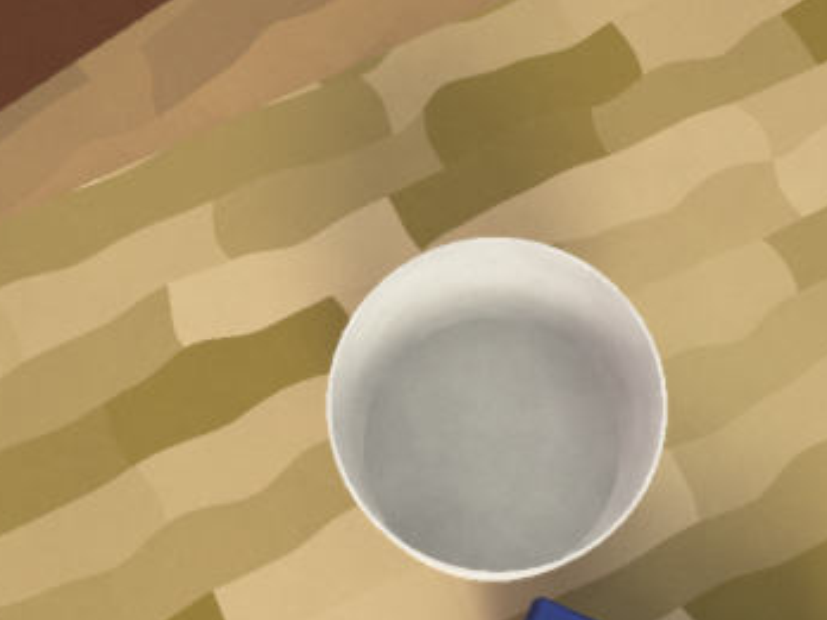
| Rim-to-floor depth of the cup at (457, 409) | 0.083 metres |
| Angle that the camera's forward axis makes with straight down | 15 deg |
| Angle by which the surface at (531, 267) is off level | 89 deg |
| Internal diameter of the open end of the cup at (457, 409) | 0.089 metres |
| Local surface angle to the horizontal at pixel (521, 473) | 0 deg |
